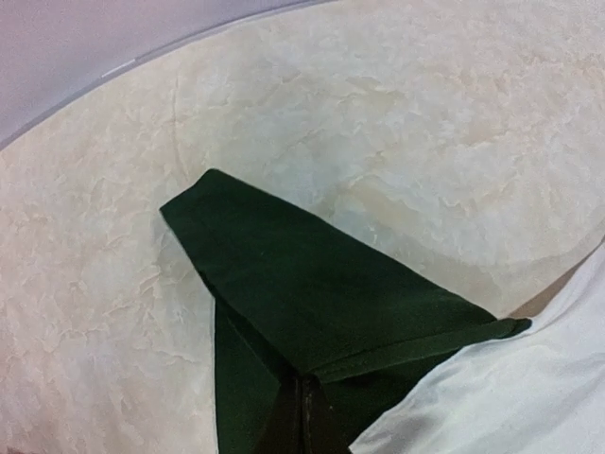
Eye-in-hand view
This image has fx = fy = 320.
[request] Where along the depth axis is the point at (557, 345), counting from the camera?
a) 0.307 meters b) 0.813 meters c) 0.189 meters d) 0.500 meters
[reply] c
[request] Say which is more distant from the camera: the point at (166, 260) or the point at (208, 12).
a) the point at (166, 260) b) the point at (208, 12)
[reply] b
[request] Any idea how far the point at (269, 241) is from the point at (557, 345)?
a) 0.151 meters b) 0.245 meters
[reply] b
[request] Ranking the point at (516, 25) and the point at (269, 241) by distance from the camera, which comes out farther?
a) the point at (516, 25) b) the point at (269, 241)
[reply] a
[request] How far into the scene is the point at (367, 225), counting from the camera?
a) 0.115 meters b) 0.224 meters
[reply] b
